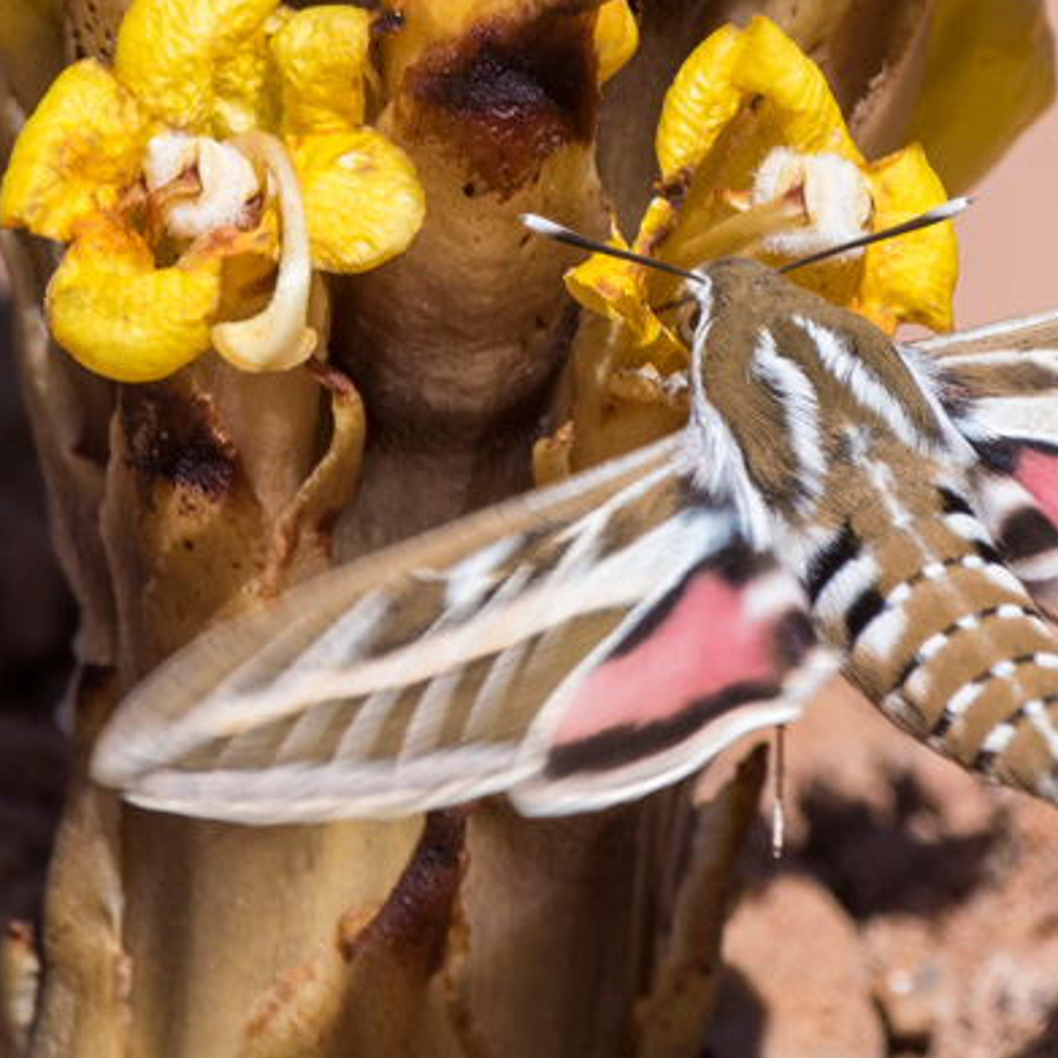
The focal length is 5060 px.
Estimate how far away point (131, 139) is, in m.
0.219
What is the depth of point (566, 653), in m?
0.209
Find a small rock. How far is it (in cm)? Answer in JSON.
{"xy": [794, 1040], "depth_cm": 27.2}
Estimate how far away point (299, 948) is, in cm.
22.8
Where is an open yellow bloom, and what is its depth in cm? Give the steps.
Location: (209, 177)
Edges: (104, 372), (315, 4)
Apparent size = sqrt((315 - 104)^2 + (372 - 4)^2) = 424 px
True size ≈ 1.8 cm
Distance = focal length * true size / apparent size = 5060 * 1.8 / 424 = 21.5 cm
